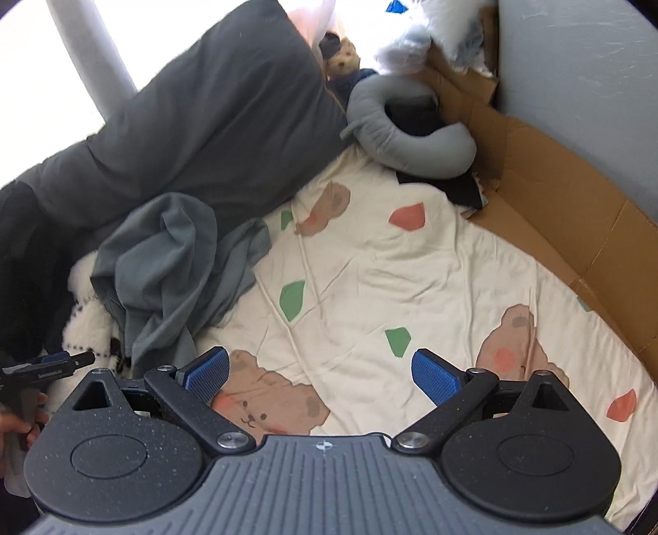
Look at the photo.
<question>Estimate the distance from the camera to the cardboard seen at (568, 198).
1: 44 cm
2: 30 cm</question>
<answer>1</answer>
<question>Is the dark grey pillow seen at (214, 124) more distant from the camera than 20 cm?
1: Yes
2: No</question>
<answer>1</answer>
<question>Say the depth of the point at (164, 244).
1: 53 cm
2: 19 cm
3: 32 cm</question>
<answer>1</answer>
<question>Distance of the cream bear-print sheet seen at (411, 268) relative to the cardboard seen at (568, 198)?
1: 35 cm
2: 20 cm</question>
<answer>1</answer>
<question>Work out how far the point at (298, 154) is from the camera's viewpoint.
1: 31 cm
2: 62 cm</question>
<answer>2</answer>
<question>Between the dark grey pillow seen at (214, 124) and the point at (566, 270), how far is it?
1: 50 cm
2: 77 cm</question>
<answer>2</answer>
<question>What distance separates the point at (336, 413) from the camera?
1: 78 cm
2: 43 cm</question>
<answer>2</answer>
